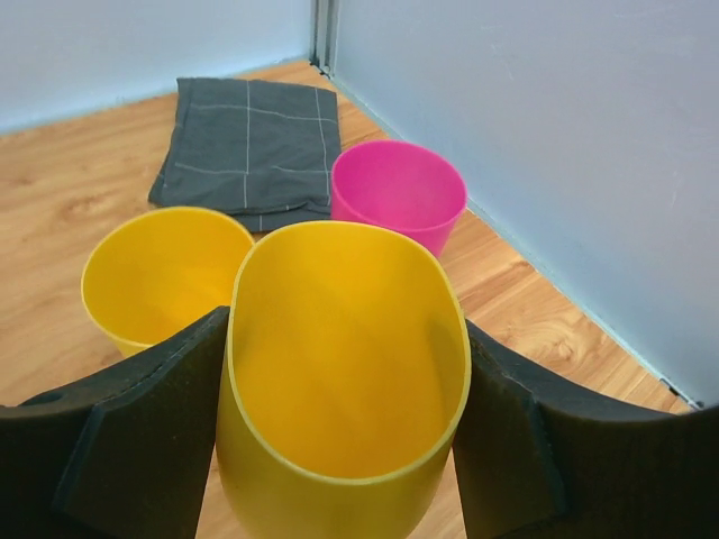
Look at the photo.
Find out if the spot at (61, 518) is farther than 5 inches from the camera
No.

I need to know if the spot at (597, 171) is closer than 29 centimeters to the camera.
No.

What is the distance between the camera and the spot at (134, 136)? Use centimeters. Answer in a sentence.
The spot at (134, 136) sits 51.3 centimeters from the camera.

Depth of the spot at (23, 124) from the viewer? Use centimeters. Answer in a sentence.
The z-distance from the camera to the spot at (23, 124) is 52.4 centimeters.

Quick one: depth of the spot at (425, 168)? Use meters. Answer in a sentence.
The distance from the camera to the spot at (425, 168) is 0.300 meters.

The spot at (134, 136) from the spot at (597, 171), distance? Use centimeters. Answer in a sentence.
From the spot at (134, 136) to the spot at (597, 171) it is 51.0 centimeters.

